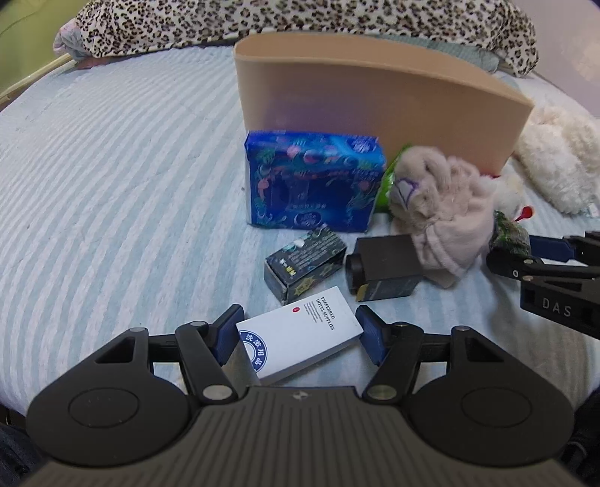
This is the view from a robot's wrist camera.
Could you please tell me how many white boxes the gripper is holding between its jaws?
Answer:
The gripper is holding one white box.
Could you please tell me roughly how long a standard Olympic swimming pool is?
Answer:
A standard Olympic swimming pool is 50 metres long.
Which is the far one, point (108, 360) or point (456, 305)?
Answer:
The more distant is point (456, 305).
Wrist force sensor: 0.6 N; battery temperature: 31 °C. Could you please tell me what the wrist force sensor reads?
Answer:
0.6 N.
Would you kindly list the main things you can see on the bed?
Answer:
A bin, a blue pack, small boxes, a bunched cloth and leopard-print fabric.
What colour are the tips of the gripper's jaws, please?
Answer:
Dark blue.
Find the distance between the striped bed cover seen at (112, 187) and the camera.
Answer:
Around 22.7 centimetres.
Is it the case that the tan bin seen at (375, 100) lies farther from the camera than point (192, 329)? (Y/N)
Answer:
Y
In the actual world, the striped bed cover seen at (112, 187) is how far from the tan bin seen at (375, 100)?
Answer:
24.7 centimetres or so.
